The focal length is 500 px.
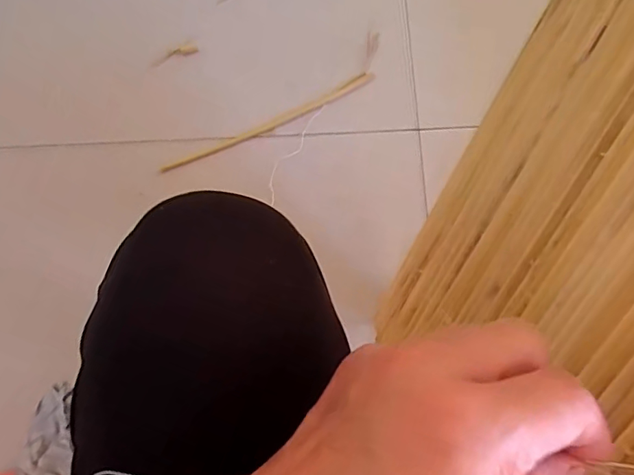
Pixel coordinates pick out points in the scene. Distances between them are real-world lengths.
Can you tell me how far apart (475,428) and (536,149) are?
1.036 ft

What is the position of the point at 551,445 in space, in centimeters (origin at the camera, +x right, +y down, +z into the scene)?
(6.5, 5.8, 13.8)

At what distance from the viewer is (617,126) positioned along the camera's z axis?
11.50 inches

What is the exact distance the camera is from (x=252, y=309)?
25.6 cm

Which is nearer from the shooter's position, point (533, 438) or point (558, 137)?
point (533, 438)

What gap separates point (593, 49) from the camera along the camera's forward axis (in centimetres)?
36.2

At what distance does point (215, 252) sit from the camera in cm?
24.5

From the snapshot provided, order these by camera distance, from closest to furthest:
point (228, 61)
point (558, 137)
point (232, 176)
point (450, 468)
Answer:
point (450, 468), point (558, 137), point (232, 176), point (228, 61)

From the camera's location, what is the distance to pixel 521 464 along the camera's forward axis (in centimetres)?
13.0

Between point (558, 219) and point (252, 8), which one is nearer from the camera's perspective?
point (558, 219)

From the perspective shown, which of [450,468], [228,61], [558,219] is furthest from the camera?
[228,61]

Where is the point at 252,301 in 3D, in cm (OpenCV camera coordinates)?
(-3.3, 3.3, 25.6)

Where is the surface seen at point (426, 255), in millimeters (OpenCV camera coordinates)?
(119, 19, 539)

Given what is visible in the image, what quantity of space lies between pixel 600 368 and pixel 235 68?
68.6cm

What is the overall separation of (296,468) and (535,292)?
0.709ft

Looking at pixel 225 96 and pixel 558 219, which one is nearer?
pixel 558 219

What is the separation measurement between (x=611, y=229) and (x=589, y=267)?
23 millimetres

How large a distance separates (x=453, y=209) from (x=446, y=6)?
42.5 cm

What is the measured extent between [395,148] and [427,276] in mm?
271

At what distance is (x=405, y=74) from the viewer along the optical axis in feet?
2.395

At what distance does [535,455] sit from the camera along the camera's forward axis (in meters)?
0.134

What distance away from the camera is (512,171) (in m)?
0.413

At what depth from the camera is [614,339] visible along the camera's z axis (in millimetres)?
231
